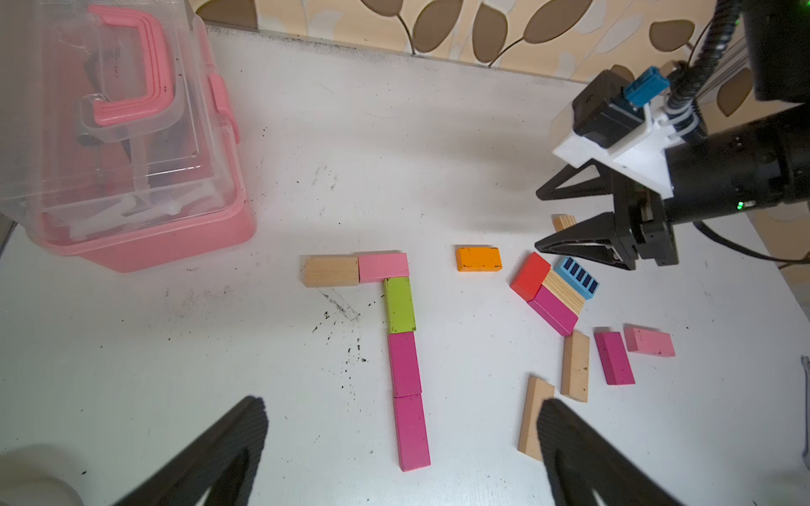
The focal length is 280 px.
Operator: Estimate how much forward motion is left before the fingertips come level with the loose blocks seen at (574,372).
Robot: 17.5 cm.
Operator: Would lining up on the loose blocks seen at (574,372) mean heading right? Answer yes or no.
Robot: yes
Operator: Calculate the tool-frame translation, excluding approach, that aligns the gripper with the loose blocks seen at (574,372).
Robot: 20.2 cm to the right / 18.2 cm down.
